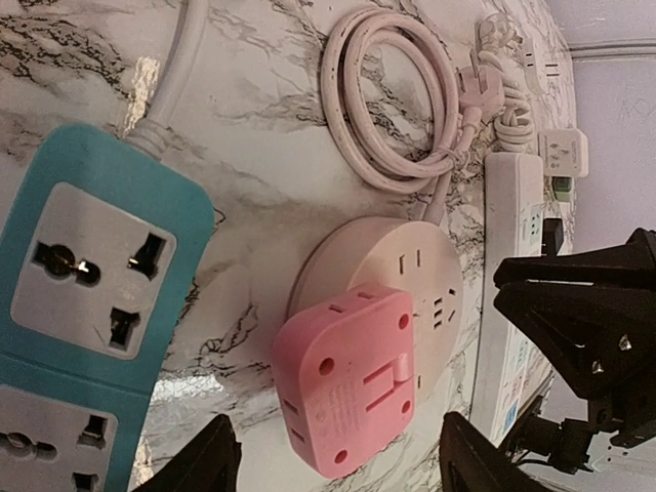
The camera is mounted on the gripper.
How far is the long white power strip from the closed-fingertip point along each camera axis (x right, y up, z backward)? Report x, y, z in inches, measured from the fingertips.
5.2, 4.4, -5.4
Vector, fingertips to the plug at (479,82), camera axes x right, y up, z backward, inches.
3.4, 6.2, -3.4
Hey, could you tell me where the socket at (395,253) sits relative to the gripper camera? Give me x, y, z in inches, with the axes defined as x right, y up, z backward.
1.0, 0.0, -5.4
